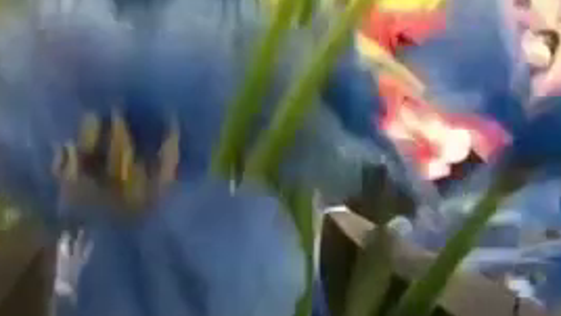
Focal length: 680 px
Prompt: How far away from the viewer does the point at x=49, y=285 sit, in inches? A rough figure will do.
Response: 4 in

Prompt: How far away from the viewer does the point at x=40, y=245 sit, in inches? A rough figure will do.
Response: 3 in

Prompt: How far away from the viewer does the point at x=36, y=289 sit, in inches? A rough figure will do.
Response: 3 in

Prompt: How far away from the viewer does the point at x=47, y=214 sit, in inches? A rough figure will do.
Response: 4 in

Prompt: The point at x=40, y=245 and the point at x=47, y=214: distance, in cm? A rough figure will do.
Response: 1 cm

